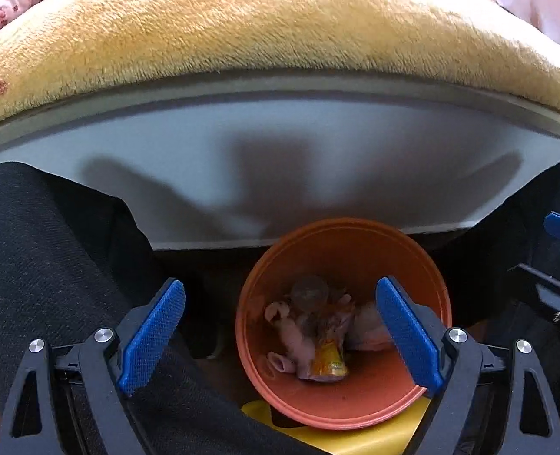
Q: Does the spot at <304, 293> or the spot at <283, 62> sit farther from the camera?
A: The spot at <304, 293>
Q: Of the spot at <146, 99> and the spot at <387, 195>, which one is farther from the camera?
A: The spot at <387, 195>
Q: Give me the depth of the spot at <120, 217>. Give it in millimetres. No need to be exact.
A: About 165 millimetres
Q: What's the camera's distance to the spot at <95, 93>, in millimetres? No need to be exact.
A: About 126 millimetres
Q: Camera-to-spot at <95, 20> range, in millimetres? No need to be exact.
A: About 84 millimetres
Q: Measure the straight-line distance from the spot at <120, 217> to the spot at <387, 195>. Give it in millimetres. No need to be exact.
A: About 318 millimetres
